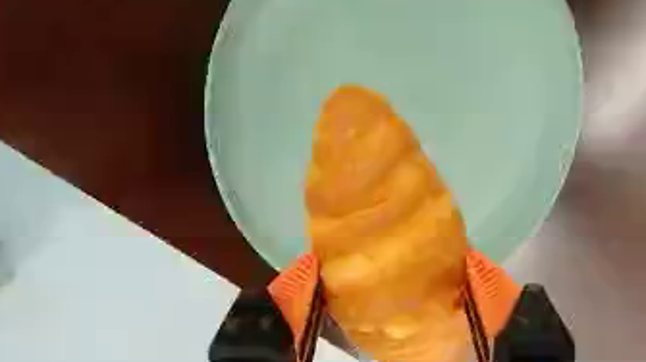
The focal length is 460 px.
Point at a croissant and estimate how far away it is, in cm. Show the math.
Location: (388, 241)
Opposite edges: (312, 244), (463, 226)
Apparent size = sqrt((463 - 312)^2 + (244 - 226)^2) = 152 px
Physical size ≈ 5.8 cm
Distance from the camera = focal length * physical size / apparent size = 460 * 5.8 / 152 = 17.6 cm
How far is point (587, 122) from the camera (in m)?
0.37
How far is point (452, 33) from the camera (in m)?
0.30
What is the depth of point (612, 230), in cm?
40.8
